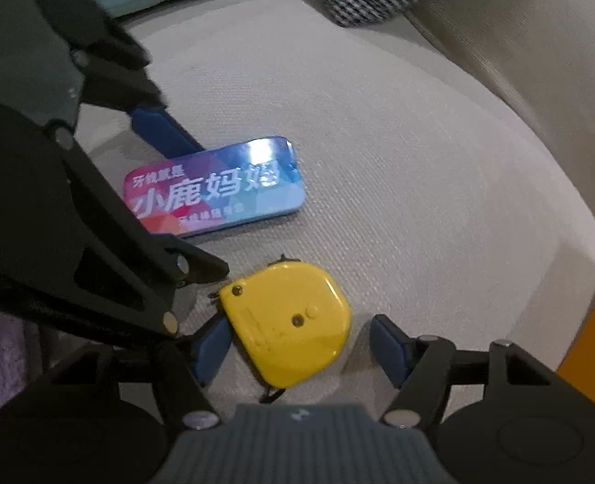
Need the farther of pixel (x=403, y=263) and pixel (x=322, y=79) from the camera. Answer: Pixel (x=322, y=79) is more distant.
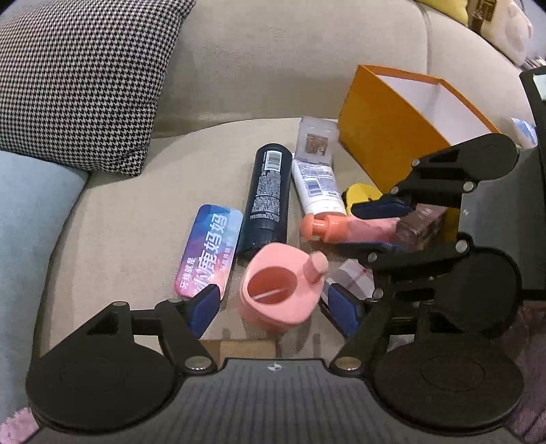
Need the farther of pixel (x=272, y=207) and pixel (x=336, y=127) from the camera. Answer: Pixel (x=336, y=127) is more distant.
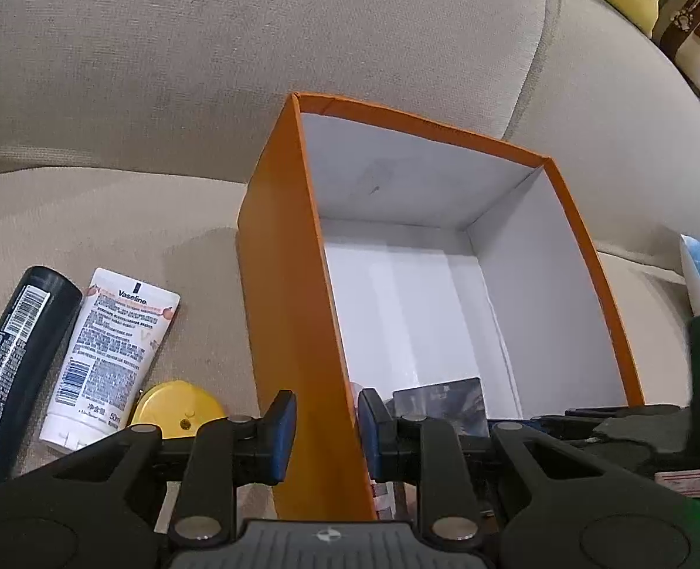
Need the farther of pixel (x=151, y=180) and pixel (x=526, y=502) from the camera. Answer: Pixel (x=151, y=180) is more distant.
